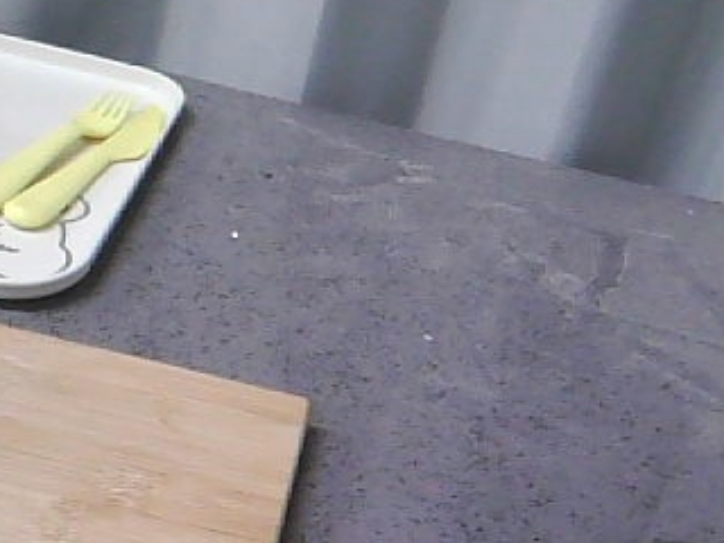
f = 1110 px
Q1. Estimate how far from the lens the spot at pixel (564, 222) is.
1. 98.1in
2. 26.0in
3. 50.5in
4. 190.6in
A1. 2

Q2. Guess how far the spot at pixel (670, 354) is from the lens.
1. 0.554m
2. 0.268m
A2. 1

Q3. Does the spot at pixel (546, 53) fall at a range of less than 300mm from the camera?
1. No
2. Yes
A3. 1

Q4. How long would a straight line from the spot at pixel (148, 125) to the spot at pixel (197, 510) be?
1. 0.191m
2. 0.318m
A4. 2

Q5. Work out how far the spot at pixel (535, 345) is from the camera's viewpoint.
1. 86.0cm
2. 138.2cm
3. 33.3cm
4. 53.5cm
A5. 4

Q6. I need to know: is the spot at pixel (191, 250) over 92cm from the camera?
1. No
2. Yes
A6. 1

